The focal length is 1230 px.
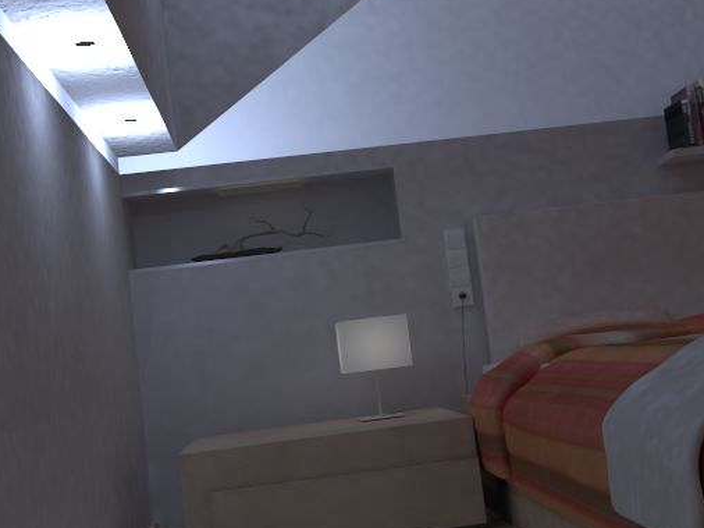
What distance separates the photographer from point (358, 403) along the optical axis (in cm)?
455

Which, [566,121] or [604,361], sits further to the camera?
[566,121]

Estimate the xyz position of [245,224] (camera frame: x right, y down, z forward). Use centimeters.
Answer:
(-42, -16, 488)

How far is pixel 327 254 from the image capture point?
458cm

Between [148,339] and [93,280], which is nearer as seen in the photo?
[93,280]

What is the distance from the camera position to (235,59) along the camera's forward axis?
4627 mm

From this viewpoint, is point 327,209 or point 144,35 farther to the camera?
point 327,209

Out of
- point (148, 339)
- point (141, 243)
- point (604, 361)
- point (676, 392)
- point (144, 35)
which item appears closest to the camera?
point (676, 392)

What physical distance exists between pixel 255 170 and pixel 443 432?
1430mm

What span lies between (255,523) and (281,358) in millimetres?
1060

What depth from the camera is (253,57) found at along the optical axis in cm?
463

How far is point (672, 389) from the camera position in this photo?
79.3 inches

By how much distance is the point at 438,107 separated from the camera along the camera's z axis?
15.3 ft

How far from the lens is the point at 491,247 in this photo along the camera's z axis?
4.52 meters

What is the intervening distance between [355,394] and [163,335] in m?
0.73

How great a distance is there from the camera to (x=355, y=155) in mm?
4623

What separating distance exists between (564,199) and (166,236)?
5.09ft

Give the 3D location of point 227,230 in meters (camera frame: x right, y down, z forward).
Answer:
(-0.49, -0.13, 4.87)

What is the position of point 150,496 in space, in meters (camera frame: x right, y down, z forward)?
(-0.72, 0.83, 4.47)

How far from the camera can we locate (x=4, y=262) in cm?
243

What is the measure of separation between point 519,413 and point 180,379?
1.72 metres

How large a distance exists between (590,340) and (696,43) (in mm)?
1747

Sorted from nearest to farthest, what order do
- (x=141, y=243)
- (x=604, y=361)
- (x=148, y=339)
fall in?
(x=604, y=361), (x=148, y=339), (x=141, y=243)
